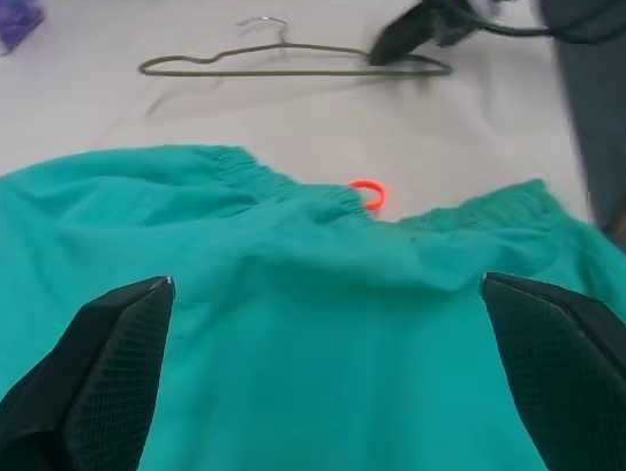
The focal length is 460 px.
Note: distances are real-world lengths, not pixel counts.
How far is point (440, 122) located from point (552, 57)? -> 14.3 centimeters
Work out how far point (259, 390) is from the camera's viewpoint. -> 19.6 centimeters
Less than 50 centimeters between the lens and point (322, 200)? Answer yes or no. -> Yes
